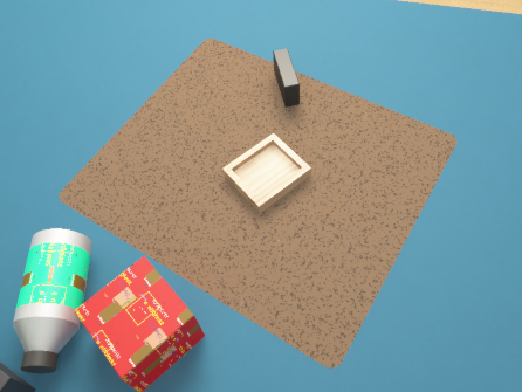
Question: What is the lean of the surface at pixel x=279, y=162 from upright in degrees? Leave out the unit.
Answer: 90

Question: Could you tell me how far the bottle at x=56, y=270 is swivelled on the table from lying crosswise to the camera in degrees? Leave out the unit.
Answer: 87

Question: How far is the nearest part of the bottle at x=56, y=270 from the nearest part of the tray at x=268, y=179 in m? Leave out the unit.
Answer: 0.16

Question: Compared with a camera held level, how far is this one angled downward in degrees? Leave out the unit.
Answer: 59

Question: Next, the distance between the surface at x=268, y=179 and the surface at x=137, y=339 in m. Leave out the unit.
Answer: 0.23

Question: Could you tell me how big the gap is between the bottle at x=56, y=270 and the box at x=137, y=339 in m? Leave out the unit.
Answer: 0.01

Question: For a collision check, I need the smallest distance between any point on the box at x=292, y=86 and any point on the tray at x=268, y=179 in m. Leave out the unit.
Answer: 0.05

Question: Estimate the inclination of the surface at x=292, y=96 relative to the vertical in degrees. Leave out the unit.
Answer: 0

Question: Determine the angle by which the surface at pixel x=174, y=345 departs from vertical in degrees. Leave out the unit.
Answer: 0

